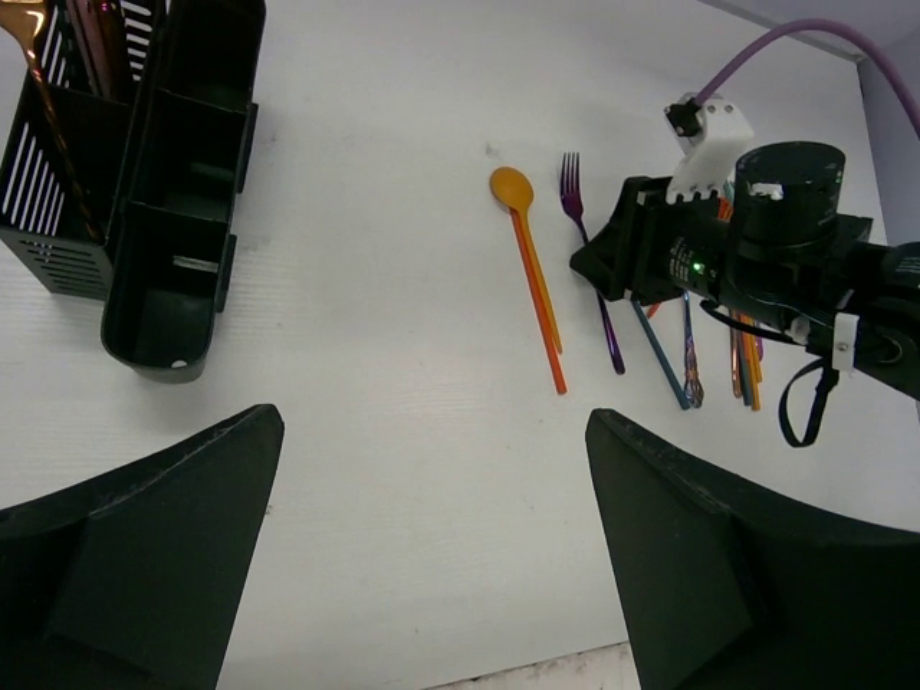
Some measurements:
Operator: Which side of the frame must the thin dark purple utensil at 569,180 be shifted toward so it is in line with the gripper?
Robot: left
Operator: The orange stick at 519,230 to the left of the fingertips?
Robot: no
